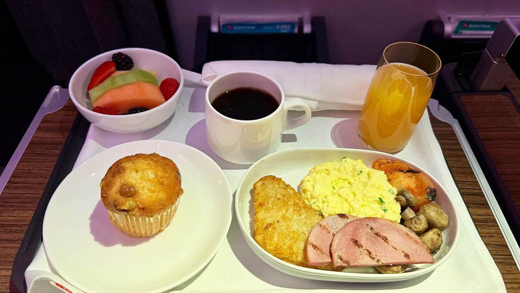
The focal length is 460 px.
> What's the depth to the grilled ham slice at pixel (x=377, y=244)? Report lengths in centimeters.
41.3 centimeters
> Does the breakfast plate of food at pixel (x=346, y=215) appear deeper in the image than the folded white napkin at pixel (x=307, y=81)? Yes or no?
No
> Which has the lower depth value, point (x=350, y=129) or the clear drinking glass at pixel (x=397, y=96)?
The clear drinking glass at pixel (x=397, y=96)
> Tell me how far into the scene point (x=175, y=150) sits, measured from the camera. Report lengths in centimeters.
49.7 centimeters
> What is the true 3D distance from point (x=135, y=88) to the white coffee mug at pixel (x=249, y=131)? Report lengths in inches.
6.1 inches
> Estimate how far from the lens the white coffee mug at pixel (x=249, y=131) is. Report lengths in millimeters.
465 millimeters
